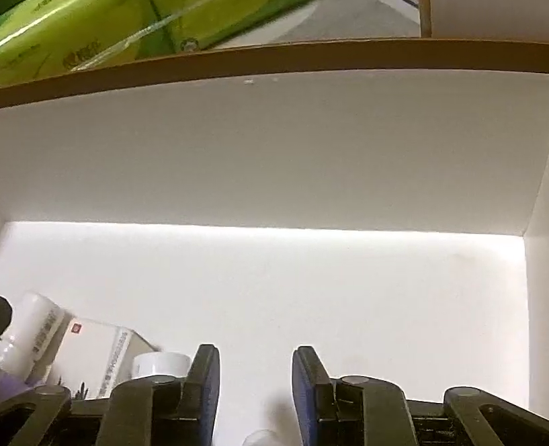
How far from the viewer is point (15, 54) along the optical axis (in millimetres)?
313

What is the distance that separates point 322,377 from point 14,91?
19.9cm

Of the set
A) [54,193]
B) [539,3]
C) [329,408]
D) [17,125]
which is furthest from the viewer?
[54,193]

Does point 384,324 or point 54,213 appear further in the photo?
point 54,213

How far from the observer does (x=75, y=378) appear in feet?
0.70

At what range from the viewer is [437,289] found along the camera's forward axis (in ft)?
0.75

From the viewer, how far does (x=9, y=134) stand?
23.8 centimetres

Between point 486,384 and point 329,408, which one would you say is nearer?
point 329,408

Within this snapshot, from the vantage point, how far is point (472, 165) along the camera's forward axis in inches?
7.74

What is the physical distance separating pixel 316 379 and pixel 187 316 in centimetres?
15.8

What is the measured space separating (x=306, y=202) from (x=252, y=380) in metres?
0.09

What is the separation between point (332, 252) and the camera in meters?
0.25

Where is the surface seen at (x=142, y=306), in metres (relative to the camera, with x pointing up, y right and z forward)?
(-0.045, -0.071, 0.262)

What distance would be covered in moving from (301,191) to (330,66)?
0.249 ft

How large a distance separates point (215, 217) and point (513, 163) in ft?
0.51

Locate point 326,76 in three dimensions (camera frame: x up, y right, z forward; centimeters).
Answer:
(5.3, 1.9, 17.6)

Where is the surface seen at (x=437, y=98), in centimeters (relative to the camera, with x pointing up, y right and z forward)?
(4.5, 5.9, 17.3)

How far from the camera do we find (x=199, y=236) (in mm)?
278

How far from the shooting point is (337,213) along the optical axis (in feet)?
0.81

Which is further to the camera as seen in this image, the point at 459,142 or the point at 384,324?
the point at 384,324

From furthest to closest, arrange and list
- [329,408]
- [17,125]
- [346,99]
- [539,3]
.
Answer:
1. [17,125]
2. [346,99]
3. [539,3]
4. [329,408]

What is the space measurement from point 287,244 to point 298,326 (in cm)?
4.7

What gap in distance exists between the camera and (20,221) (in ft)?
1.06
